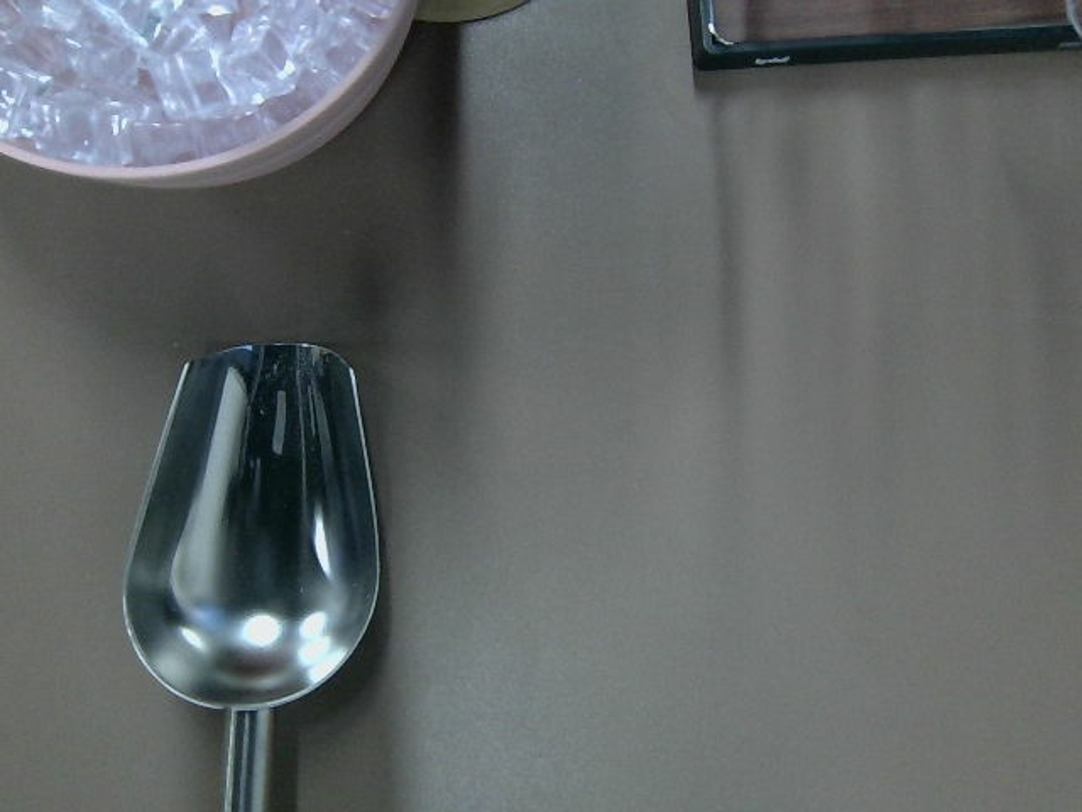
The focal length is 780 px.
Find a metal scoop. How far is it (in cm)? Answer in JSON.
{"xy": [252, 542], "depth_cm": 31.0}
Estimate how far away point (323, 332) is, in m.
0.344
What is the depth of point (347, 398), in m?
0.333
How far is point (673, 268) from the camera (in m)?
0.354
